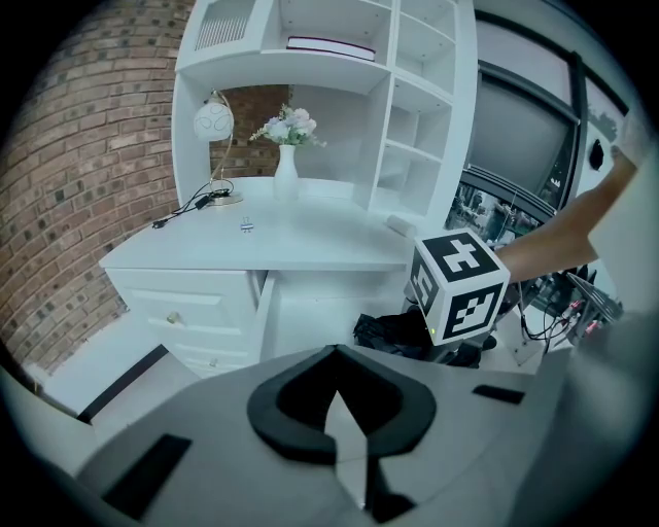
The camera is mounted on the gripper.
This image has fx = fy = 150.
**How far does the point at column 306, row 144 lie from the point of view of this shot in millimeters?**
The camera is 479 mm from the point at column 306, row 144.

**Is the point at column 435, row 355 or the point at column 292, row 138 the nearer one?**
The point at column 435, row 355 is closest.

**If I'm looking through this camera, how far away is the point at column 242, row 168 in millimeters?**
767 mm.

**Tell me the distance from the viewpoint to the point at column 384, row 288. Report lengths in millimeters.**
I'd say 350 mm.

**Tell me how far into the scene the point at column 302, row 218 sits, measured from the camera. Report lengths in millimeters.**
378 mm from the camera.

